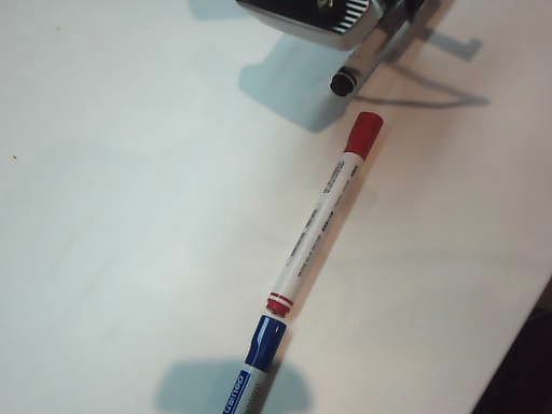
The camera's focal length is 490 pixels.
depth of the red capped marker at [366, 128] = 12.4 in
